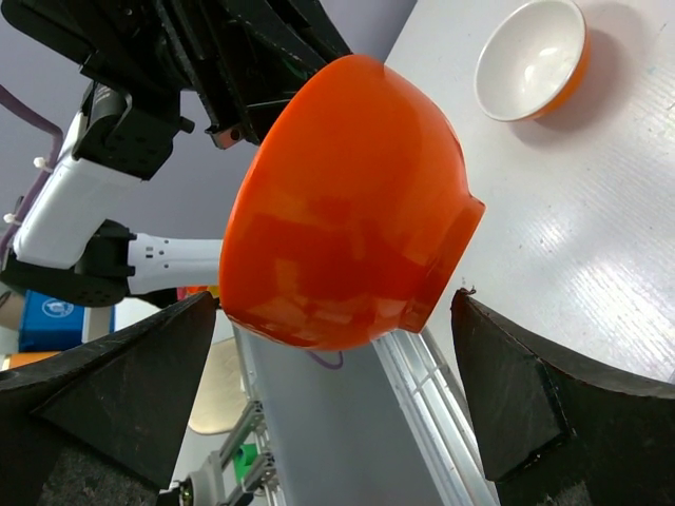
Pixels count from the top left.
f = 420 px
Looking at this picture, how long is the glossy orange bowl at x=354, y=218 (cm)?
9.4
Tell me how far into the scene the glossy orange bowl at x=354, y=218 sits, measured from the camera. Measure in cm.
11.4
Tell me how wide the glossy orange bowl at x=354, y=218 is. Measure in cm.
6.7
